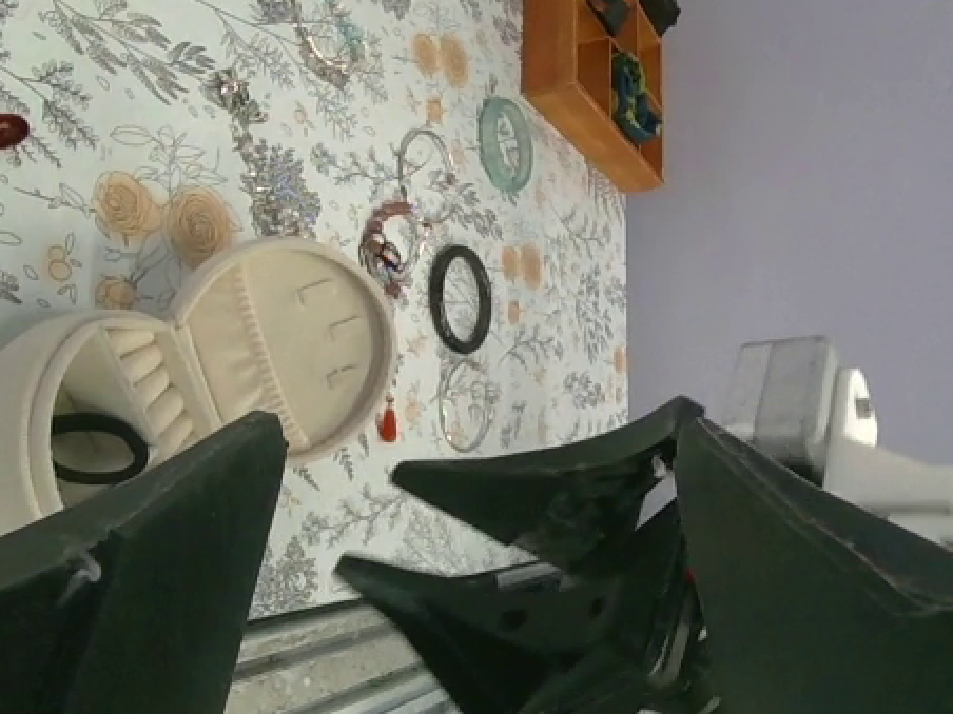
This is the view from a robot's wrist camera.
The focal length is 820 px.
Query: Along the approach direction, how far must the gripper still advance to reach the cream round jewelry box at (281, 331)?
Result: 147 mm
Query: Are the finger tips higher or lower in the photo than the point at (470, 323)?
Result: lower
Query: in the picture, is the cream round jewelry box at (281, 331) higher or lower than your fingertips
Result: higher
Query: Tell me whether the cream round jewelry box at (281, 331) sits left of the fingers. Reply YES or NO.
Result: YES
